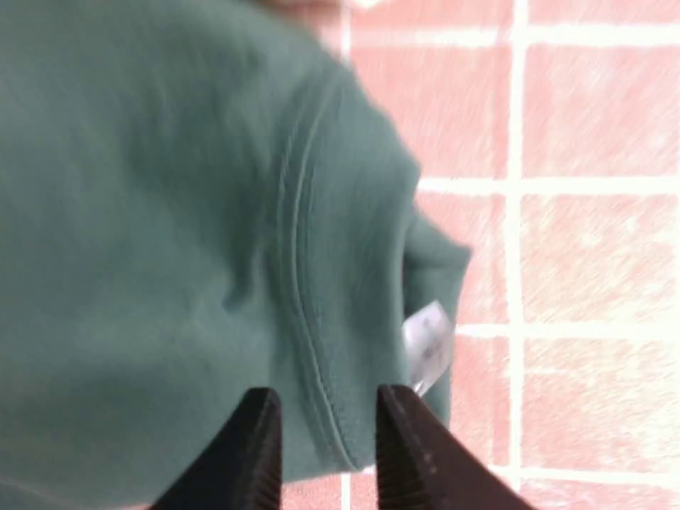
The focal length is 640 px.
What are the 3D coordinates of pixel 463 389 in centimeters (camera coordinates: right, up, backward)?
(3.5, -3.8, -18.1)

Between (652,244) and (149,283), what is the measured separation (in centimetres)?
14.2

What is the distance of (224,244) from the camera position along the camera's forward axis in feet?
0.61

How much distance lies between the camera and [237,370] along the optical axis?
0.599 ft

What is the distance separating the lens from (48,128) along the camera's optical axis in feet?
0.60

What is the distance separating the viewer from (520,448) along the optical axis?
0.598ft

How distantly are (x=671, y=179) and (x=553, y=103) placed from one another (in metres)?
0.04

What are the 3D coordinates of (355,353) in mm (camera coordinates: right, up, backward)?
(4, -28, -181)

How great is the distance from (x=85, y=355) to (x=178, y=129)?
0.07 m

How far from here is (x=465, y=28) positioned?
179 millimetres

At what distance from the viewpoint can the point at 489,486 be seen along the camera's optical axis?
82 mm

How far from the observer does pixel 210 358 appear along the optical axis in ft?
0.60

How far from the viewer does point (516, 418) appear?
182 mm

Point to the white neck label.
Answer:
[428,343]

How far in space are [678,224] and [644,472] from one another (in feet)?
0.23
